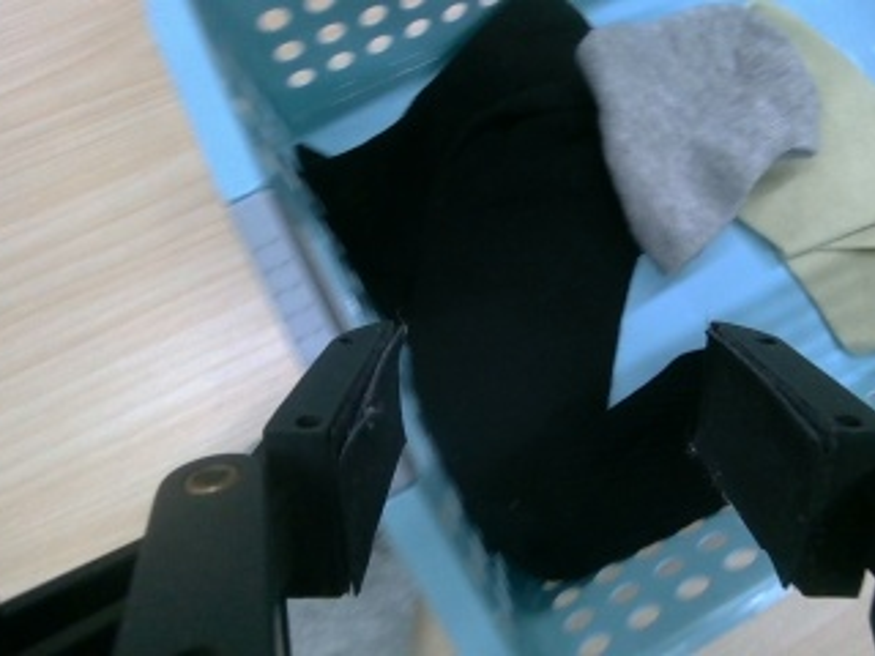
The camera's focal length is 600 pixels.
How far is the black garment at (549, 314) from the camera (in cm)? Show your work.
True size ≈ 17.7 cm
Opposite edges: (436, 81), (657, 536)
Size in the image = √((657 − 436)² + (536 − 81)²) = 506 px
Distance from the camera = focal length × true size ÷ size in the image = 600 × 17.7 ÷ 506 = 21.0 cm
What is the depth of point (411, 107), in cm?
21.1
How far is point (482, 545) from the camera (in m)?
0.169
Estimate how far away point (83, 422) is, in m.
0.209
